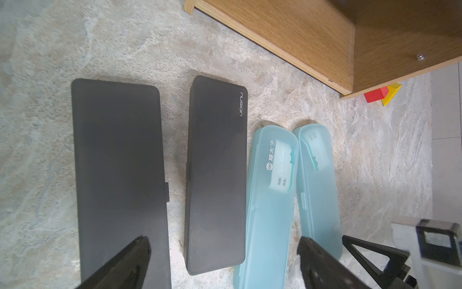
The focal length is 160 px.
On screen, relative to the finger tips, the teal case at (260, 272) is lower.
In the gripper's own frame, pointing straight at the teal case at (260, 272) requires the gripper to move down.
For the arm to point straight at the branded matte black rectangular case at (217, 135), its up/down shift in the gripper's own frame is 20 mm up.
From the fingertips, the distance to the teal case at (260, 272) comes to 150 mm.
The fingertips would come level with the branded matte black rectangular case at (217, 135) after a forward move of 106 mm.
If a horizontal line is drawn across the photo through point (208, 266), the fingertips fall above it.
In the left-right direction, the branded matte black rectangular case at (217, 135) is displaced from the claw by 9 mm left.
